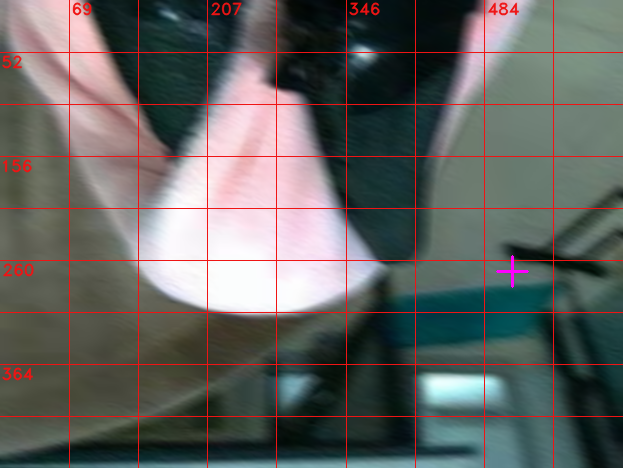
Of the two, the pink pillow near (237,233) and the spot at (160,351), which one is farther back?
the spot at (160,351)
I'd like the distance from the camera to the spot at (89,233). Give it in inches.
15.9 inches
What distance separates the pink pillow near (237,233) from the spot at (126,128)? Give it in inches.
2.3 inches
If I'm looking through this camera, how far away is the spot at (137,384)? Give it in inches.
16.9 inches
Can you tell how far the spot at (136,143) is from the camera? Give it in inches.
4.5 inches
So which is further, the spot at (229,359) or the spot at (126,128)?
the spot at (229,359)
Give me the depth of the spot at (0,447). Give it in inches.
17.8 inches
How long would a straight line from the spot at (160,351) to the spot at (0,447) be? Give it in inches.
5.8 inches
